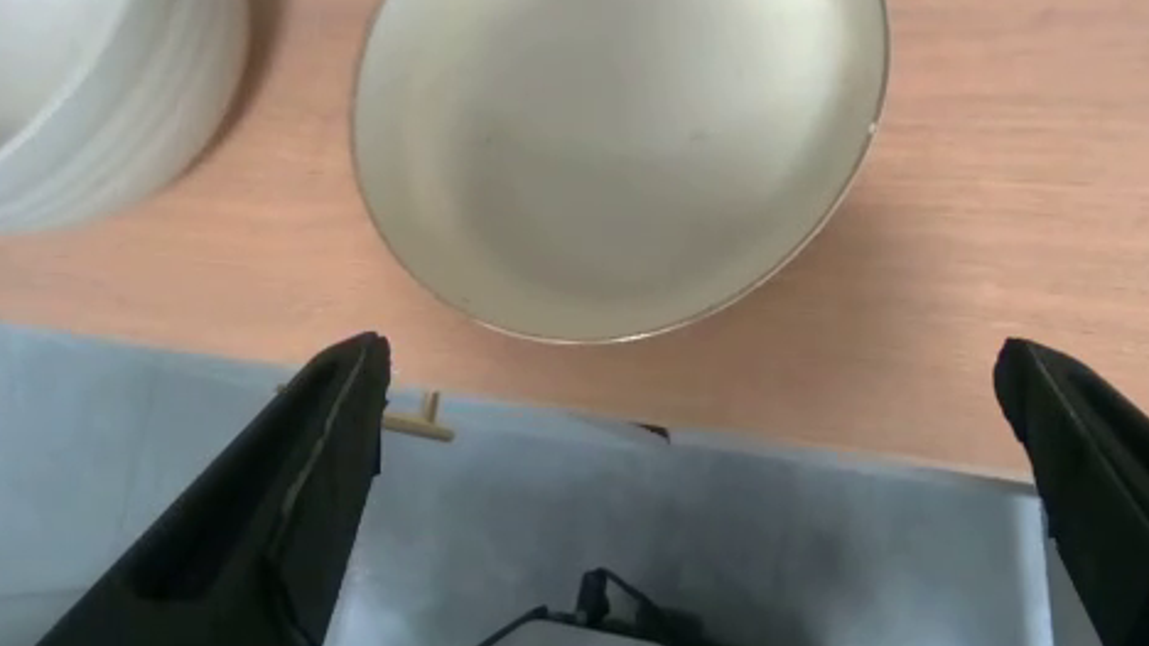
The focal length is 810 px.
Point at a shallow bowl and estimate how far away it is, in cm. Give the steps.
Pixel: (619, 124)
Endpoints: (352, 142), (870, 142)
Apparent size = 870 − 352 = 518 px
Physical size ≈ 14.5 cm
Depth = focal length × physical size / apparent size = 810 × 14.5 / 518 = 22.7 cm
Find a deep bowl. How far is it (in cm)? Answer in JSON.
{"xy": [42, 65], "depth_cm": 28.2}
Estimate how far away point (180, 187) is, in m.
0.280
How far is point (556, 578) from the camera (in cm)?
99.9
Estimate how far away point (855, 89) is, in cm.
21.1
